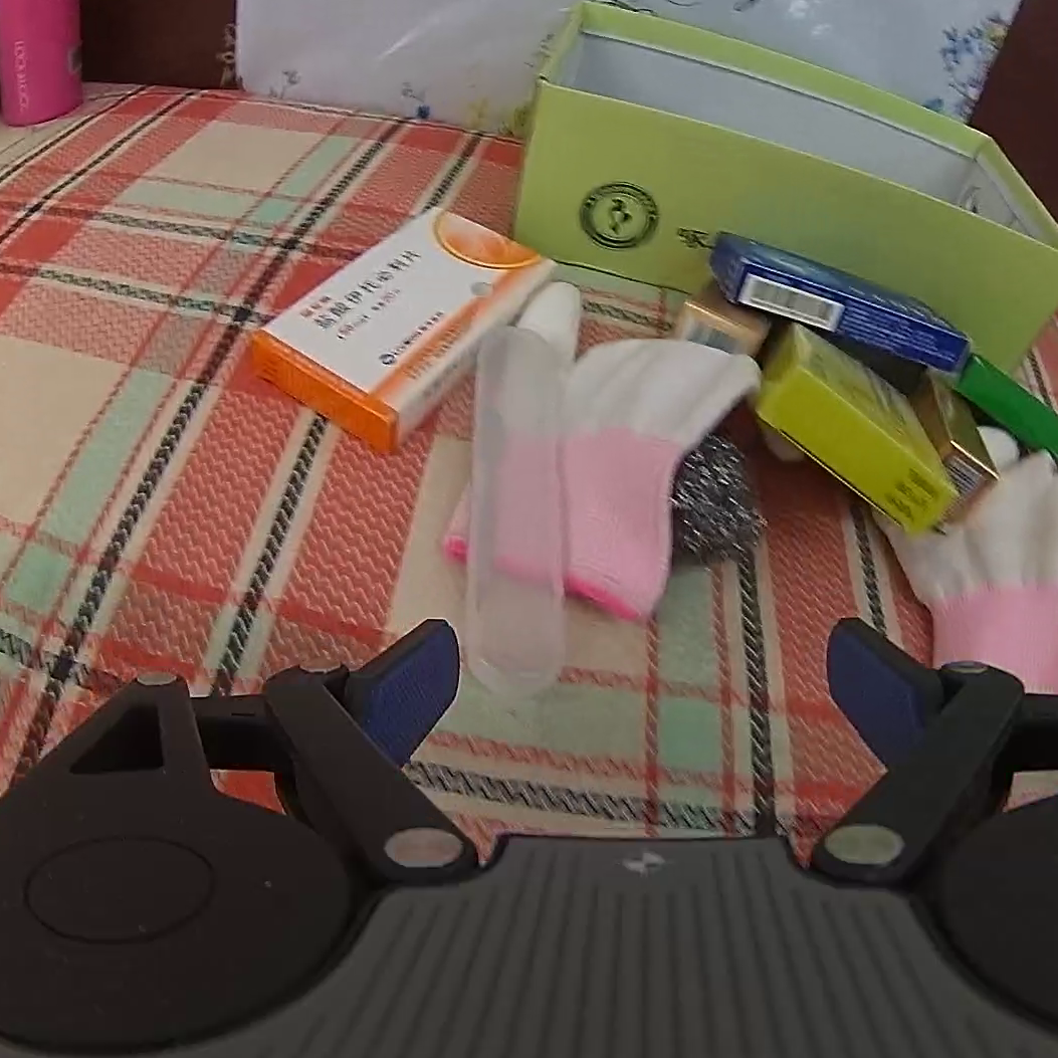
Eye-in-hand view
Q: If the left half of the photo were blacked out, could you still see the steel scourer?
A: yes
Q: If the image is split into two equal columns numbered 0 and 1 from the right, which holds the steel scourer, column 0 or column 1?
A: column 0
